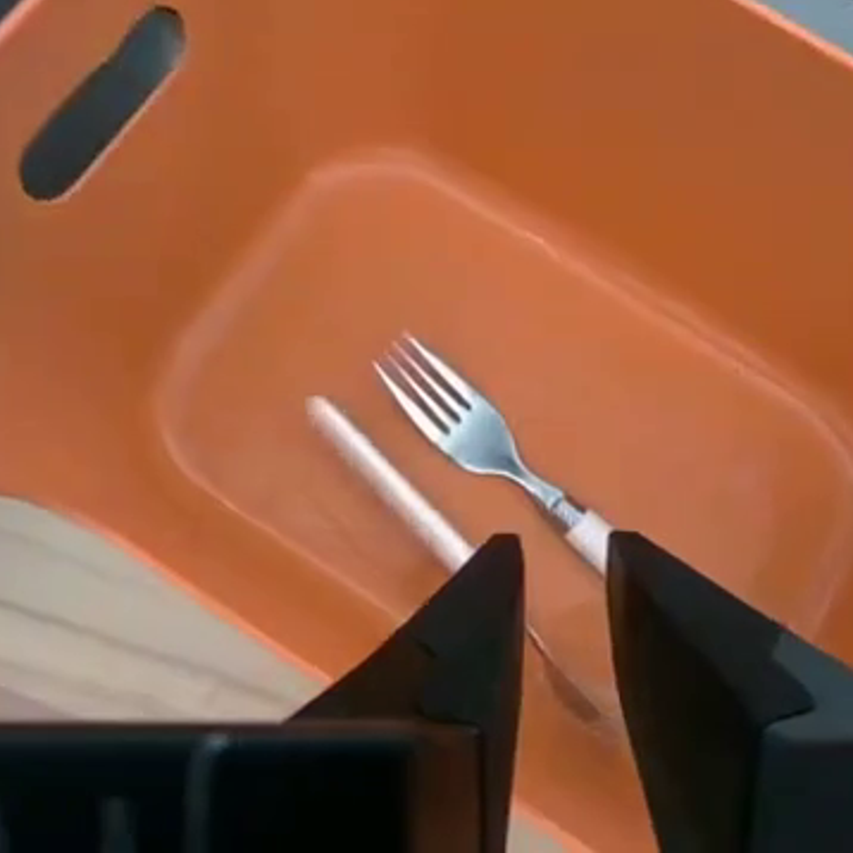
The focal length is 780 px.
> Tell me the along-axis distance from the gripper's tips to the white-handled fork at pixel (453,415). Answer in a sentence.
Projected onto the approach axis, the distance from the fingertips to the white-handled fork at pixel (453,415) comes to 15.7 centimeters.
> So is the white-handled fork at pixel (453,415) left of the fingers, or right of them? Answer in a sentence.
For alignment with the white-handled fork at pixel (453,415), the direction of travel is left.
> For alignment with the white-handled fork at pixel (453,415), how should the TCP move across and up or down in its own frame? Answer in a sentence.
The alignment correction needed for the white-handled fork at pixel (453,415) in the end effector's frame is 2.6 centimeters to the left and 3.6 centimeters down.
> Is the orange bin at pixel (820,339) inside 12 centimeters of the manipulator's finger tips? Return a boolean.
false
